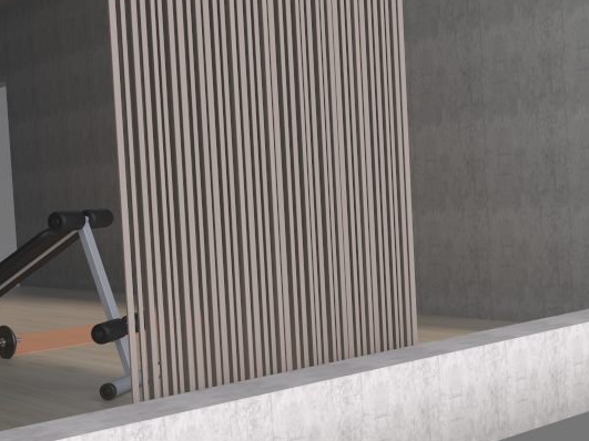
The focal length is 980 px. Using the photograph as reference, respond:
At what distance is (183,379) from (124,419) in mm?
331

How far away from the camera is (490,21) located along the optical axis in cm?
549

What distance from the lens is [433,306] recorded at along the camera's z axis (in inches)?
232

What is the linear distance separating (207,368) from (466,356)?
33.9 inches

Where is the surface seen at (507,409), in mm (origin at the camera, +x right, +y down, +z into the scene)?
(675, 603, 3183)

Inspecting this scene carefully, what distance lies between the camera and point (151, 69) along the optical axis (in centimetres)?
256

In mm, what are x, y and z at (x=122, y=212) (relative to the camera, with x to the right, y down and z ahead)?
(-432, -21, 2450)

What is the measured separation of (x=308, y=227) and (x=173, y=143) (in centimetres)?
52

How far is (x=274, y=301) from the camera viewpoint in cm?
282

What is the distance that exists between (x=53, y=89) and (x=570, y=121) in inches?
208

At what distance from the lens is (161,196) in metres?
2.54

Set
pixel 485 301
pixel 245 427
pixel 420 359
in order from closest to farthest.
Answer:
pixel 245 427, pixel 420 359, pixel 485 301

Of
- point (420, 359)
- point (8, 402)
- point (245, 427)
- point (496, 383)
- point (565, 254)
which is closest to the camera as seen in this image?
point (245, 427)

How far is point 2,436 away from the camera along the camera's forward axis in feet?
6.99

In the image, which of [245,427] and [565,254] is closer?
[245,427]

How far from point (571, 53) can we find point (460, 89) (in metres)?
0.70

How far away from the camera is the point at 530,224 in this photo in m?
5.38

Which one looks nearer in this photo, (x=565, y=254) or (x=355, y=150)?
(x=355, y=150)

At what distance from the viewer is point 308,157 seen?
2.89m

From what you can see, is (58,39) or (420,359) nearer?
(420,359)

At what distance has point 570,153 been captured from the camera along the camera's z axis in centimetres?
519

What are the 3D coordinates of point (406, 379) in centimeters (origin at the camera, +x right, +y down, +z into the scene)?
(32, 46, 285)

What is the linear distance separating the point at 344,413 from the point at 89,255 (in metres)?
1.69
